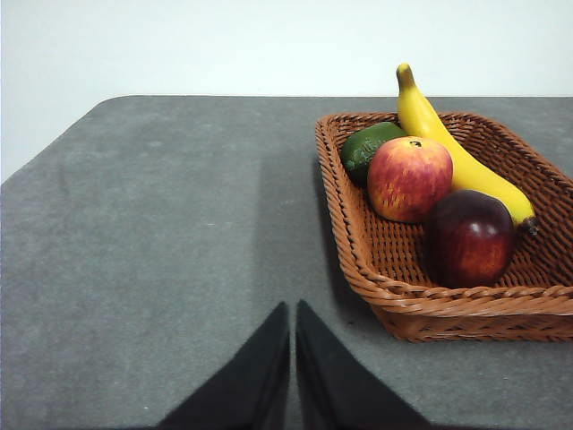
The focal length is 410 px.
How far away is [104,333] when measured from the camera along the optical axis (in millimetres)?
261

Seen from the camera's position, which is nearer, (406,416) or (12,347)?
(406,416)

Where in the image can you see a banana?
(452, 155)

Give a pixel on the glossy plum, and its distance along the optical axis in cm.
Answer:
(470, 236), 26.0 cm

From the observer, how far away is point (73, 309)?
278 mm

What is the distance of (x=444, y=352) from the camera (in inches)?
10.05

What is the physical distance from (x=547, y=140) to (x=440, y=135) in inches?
10.59

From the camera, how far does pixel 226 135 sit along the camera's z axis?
54.9 centimetres

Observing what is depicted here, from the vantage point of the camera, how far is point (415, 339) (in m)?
0.253

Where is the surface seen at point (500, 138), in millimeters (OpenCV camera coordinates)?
(206, -77, 407)

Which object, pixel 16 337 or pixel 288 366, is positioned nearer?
pixel 288 366

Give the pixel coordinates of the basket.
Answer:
(421, 300)

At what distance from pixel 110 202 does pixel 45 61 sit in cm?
40.6

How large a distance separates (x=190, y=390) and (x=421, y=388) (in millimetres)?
131

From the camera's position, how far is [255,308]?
11.09 inches

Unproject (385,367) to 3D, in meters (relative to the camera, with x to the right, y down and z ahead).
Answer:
(0.055, 0.091, 0.244)

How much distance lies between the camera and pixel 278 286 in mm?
301

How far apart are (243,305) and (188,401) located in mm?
213

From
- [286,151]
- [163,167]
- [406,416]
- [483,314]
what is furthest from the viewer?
[286,151]

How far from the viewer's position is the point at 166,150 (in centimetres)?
50.3
